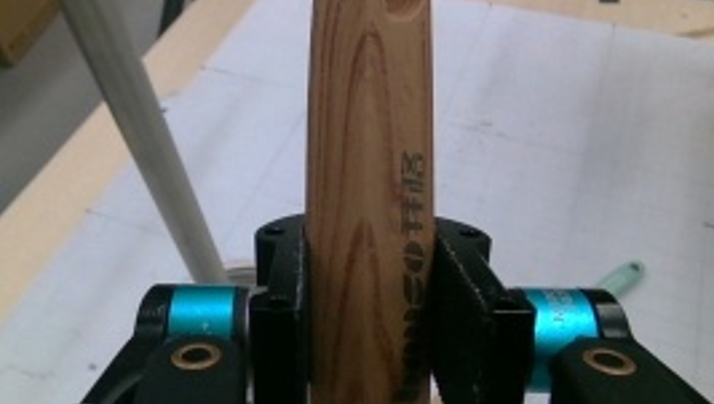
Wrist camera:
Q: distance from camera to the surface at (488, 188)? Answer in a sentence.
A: The z-distance from the camera to the surface at (488, 188) is 49.4 centimeters.
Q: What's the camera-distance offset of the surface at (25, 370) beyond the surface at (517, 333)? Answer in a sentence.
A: Along the optical axis, the surface at (25, 370) is offset behind the surface at (517, 333) by 32.1 centimeters.
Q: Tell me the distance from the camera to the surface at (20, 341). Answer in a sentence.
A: The estimated depth of the surface at (20, 341) from the camera is 40.9 centimeters.
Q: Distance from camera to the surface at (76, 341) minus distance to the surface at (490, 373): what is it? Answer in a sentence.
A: Depth-wise, the surface at (76, 341) exceeds the surface at (490, 373) by 33.5 centimeters.
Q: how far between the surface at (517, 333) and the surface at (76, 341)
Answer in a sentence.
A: A straight line from the surface at (517, 333) to the surface at (76, 341) would be 41.5 centimeters long.
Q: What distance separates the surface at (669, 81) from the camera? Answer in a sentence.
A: The camera is separated from the surface at (669, 81) by 57.1 centimeters.
